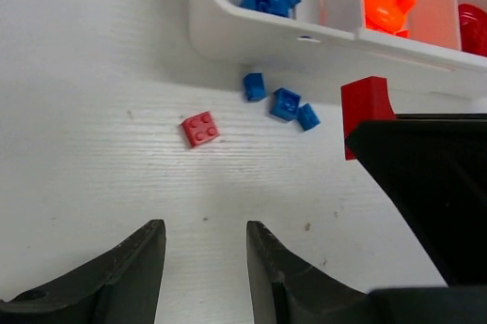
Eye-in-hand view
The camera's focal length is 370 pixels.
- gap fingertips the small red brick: 77 mm
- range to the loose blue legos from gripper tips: 117 mm
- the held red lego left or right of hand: right
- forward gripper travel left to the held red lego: 33 mm
